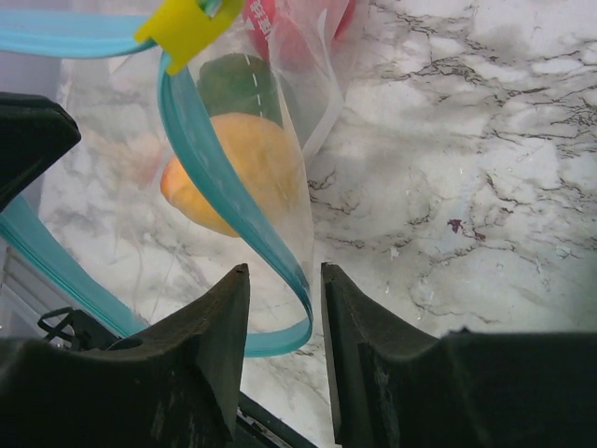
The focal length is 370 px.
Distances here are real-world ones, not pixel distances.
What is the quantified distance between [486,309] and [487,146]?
4.16 inches

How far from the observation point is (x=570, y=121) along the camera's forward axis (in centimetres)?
21.2

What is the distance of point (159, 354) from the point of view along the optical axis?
62 mm

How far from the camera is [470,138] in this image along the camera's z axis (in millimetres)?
238

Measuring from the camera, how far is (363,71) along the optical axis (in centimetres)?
27.3

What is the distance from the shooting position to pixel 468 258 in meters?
0.24

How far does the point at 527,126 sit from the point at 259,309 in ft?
0.80

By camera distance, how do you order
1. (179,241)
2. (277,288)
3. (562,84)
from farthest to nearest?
(179,241), (277,288), (562,84)

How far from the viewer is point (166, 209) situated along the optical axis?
1.248 ft

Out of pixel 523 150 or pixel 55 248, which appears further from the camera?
pixel 523 150

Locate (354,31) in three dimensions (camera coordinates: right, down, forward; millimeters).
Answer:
(40, -149, 276)

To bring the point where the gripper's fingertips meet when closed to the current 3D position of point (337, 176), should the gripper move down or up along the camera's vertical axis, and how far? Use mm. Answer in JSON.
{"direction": "up", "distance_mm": 58}

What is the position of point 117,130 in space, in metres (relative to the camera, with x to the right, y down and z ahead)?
(-0.212, -0.111, 0.417)

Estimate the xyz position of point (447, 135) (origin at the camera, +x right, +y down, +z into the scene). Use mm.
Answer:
(98, -61, 245)

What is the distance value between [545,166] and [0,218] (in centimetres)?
26.8

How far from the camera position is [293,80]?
0.29 metres

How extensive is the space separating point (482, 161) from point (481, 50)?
7.1 cm

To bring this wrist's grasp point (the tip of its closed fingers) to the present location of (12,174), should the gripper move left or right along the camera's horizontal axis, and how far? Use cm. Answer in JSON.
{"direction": "left", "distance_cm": 8.4}

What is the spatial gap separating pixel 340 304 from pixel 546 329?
189 millimetres

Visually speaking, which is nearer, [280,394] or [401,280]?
[401,280]

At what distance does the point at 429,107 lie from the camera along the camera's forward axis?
0.25m

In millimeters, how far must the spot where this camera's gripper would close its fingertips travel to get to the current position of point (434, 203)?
145

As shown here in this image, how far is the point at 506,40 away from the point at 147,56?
0.34m

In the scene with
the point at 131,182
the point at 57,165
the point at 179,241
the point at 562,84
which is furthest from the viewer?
the point at 57,165

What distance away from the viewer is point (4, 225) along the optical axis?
120mm

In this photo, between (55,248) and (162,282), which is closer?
(55,248)

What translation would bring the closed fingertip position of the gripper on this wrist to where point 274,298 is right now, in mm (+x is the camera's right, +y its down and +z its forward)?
(-17, 42, 167)
